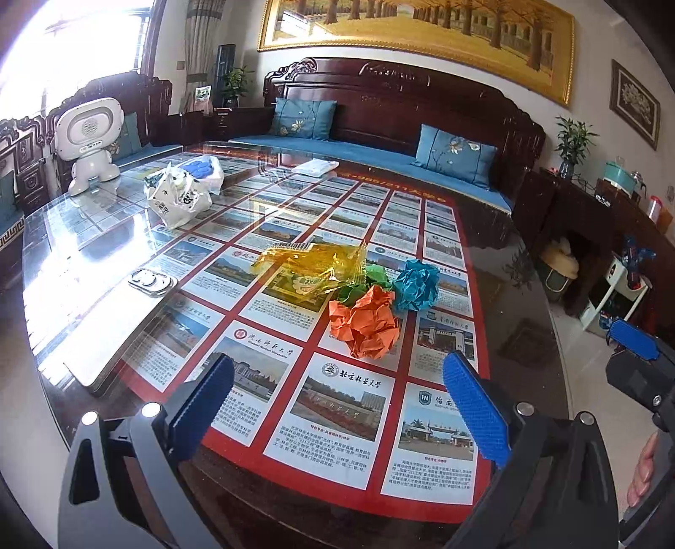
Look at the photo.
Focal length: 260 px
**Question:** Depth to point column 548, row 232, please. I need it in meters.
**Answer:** about 1.018 m

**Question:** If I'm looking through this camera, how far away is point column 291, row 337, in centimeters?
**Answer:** about 22.5 cm

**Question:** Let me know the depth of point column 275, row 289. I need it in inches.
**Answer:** about 10.6 in

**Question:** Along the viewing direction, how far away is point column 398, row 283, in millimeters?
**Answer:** about 265 mm

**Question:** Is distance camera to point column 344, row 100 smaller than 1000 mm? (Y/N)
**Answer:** N

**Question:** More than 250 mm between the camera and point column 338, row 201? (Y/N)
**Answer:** Y

